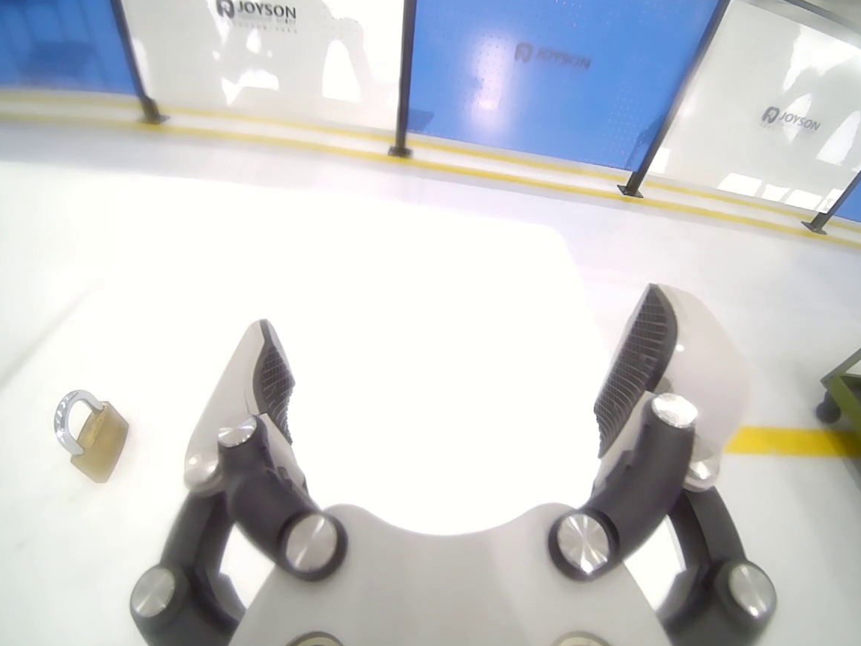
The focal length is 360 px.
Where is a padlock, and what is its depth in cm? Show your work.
Location: (96, 450)
Edges: (72, 463), (104, 401)
Apparent size = √((104 − 72)² + (463 − 401)²) = 70 px
True size ≈ 4.1 cm
Distance = focal length × true size ÷ apparent size = 360 × 4.1 ÷ 70 = 21.1 cm
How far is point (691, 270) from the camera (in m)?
1.749
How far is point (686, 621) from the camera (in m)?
0.060
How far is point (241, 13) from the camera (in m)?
1.670
